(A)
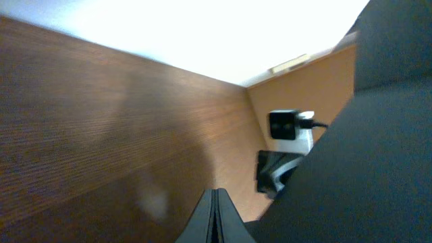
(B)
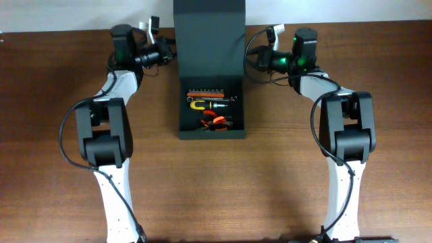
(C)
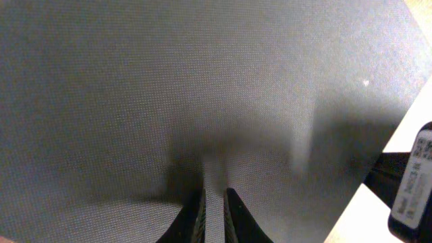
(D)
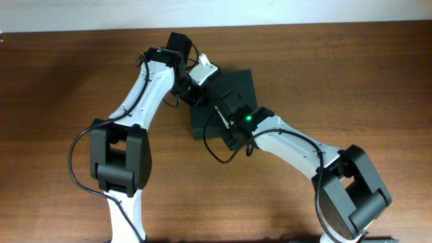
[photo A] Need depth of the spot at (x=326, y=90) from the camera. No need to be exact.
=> 84 cm
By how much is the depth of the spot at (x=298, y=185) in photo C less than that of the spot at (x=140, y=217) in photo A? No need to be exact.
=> 10 cm
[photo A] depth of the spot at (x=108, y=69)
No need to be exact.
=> 24 cm
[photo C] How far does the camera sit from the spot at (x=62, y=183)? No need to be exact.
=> 8 cm
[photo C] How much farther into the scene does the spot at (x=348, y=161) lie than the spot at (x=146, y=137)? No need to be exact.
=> 4 cm
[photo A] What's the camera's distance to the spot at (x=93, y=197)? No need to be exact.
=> 18 cm
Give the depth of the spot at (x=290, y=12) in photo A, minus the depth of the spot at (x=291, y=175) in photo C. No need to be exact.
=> 25 cm
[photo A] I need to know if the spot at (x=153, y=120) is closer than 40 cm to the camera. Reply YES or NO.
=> YES
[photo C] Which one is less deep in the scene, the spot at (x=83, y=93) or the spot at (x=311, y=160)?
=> the spot at (x=83, y=93)
